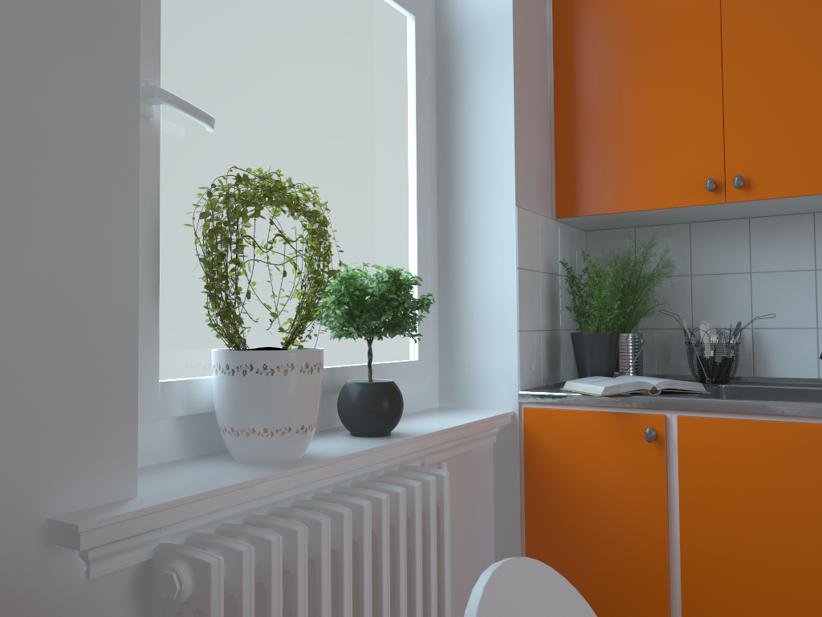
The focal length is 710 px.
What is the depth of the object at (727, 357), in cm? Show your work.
Opposite edges: (728, 331), (723, 383)
Actual span ≈ 17.1 cm
Apparent span = √((728 − 723)² + (383 − 331)²) = 52 px
Depth = focal length × actual span / apparent span = 710 × 17.1 / 52 = 233.5 cm
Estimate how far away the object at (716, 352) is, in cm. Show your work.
Opposite edges: (711, 322), (711, 383)
Actual span ≈ 20.0 cm
Apparent span = 383 − 322 = 61 px
Depth = focal length × actual span / apparent span = 710 × 20.0 / 61 = 232.8 cm
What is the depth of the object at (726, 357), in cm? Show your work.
Opposite edges: (726, 333), (725, 382)
Actual span ≈ 16.1 cm
Apparent span = √((726 − 725)² + (382 − 333)²) = 49 px
Depth = focal length × actual span / apparent span = 710 × 16.1 / 49 = 233.3 cm
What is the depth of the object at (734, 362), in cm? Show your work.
Opposite edges: (740, 334), (727, 383)
Actual span ≈ 16.2 cm
Apparent span = √((740 − 727)² + (383 − 334)²) = 51 px
Depth = focal length × actual span / apparent span = 710 × 16.2 / 51 = 225.5 cm
